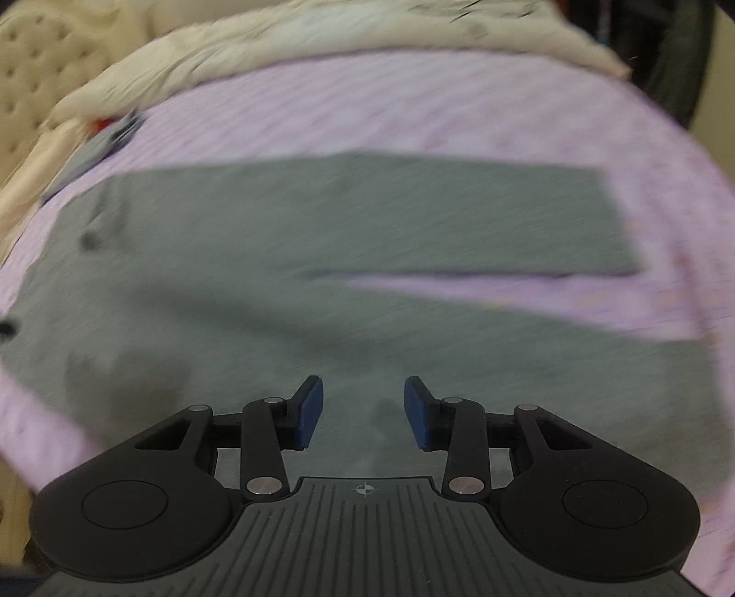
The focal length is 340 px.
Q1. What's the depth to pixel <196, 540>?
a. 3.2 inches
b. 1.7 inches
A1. b. 1.7 inches

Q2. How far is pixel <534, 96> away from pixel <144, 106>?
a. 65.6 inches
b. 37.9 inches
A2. b. 37.9 inches

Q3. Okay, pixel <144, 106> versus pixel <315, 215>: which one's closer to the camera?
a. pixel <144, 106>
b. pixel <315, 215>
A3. b. pixel <315, 215>

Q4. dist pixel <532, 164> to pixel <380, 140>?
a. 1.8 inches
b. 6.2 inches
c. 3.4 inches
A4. b. 6.2 inches

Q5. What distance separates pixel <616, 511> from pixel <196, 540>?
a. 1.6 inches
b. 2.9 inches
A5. b. 2.9 inches

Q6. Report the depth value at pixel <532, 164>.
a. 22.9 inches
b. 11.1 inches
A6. b. 11.1 inches

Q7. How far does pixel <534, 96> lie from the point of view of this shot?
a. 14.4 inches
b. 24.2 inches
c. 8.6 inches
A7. a. 14.4 inches

